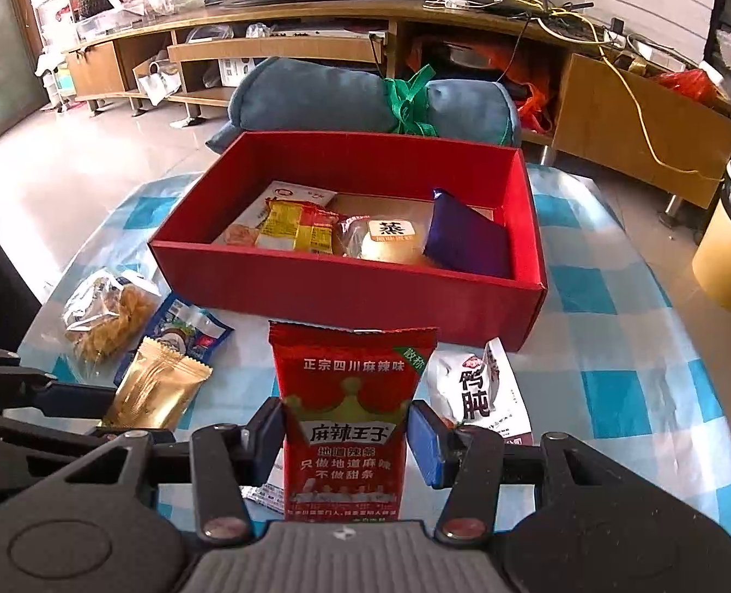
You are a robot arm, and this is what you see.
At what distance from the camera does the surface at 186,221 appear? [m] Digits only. 0.318
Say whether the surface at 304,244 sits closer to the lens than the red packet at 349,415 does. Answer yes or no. No
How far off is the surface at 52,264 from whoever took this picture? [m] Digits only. 0.791
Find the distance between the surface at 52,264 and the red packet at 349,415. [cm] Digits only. 102.1
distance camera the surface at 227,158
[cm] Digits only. 36.6
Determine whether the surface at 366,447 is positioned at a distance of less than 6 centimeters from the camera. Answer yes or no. No
